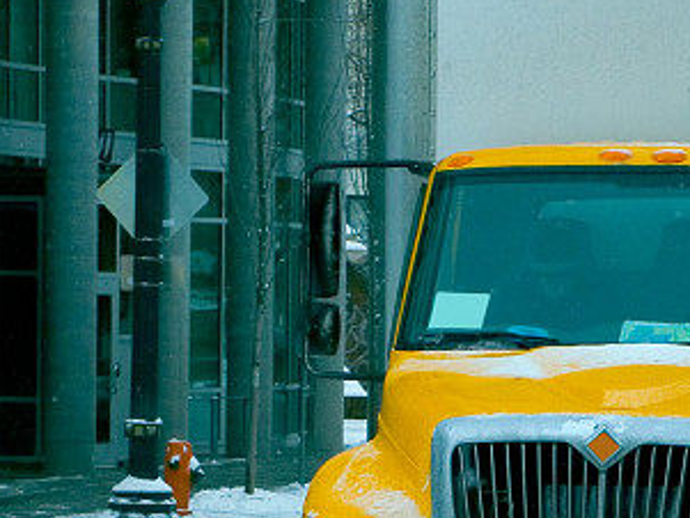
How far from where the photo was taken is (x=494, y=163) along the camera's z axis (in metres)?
11.3

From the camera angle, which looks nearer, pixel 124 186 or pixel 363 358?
pixel 124 186

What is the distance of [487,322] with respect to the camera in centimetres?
1084

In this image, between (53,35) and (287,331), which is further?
(287,331)

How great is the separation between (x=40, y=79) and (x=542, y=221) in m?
25.5

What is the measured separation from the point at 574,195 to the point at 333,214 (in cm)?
85

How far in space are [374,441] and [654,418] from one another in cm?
129

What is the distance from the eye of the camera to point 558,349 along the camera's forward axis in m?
10.6

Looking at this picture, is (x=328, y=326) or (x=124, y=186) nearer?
(x=328, y=326)

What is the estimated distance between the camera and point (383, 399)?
1071 centimetres

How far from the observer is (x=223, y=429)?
1586 inches

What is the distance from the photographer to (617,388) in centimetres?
1014

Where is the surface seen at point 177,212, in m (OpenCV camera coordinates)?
(-1.41, -0.39, 26.46)

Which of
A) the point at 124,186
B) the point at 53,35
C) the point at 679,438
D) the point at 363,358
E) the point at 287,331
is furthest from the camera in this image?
the point at 363,358

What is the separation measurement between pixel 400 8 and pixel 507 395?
6.87 feet

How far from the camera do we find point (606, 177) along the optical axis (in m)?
11.1

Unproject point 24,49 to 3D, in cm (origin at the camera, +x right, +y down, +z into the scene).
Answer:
(-364, -238, 3589)

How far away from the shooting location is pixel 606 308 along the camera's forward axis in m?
10.8

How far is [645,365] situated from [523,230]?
0.90 meters

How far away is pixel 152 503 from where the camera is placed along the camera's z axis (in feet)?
83.1

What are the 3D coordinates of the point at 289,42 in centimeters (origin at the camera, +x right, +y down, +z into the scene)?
(-74, -292, 4246)

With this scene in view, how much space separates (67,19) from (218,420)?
23.6ft

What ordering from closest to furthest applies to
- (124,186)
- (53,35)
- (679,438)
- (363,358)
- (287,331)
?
(679,438) → (124,186) → (53,35) → (287,331) → (363,358)
